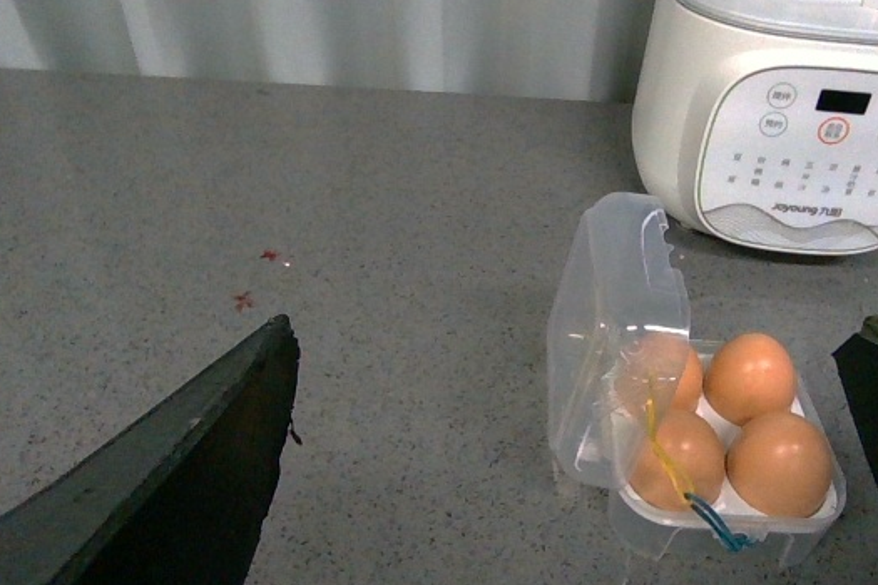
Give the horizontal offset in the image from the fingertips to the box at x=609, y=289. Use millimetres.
Approximately 28mm to the right.
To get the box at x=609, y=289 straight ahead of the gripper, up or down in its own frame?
Move the gripper down.
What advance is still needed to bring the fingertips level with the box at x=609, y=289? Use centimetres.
Estimated 11.7cm.
